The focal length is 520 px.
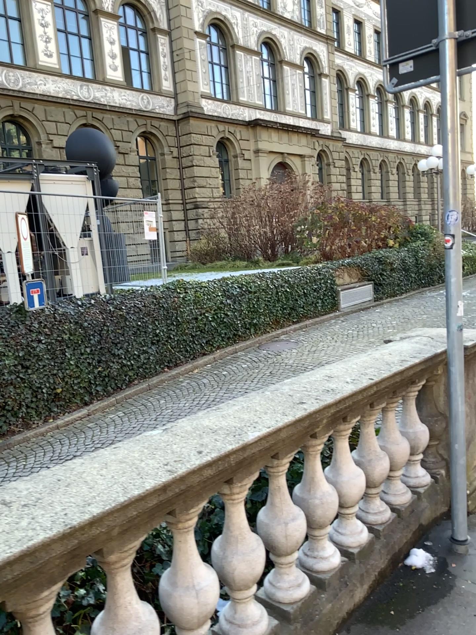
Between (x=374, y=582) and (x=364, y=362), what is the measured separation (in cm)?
106

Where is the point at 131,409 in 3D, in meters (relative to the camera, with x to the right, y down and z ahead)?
(-0.38, 0.36, 1.90)

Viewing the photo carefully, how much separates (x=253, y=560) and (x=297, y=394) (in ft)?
2.01

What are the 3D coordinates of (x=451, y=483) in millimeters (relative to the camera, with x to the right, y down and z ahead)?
(1132, 914, 2766)

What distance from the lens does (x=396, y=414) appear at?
286 centimetres

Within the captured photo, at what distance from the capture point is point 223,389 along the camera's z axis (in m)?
2.08

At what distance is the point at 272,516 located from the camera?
6.64 feet

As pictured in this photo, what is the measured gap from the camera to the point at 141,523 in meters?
1.47

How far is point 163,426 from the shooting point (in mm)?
1688

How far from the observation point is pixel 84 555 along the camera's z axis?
4.39 ft

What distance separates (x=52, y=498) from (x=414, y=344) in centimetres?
215

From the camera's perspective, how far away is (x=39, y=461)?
1434mm

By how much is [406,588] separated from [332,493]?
0.66 meters

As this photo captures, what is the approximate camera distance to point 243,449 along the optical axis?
1.64 metres

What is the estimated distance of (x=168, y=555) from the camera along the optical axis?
2049 mm

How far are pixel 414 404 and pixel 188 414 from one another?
1789 mm

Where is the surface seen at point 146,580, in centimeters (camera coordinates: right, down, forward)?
(-31, 93, 180)

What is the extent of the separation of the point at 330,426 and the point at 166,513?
90 cm
